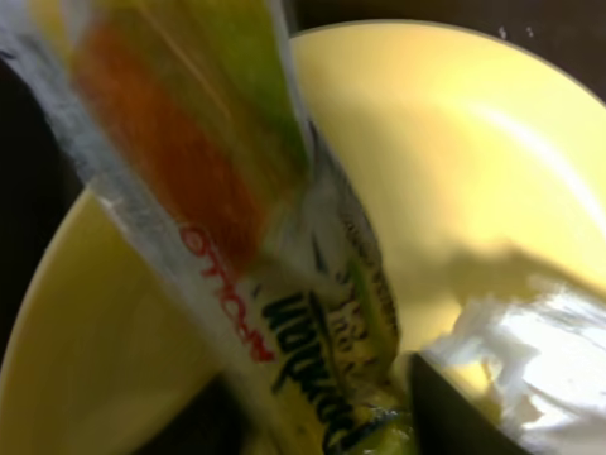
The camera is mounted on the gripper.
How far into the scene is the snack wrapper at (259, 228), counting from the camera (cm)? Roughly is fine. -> Roughly 8 cm.
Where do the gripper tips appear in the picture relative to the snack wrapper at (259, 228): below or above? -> Below.
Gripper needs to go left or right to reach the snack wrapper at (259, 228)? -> Left.
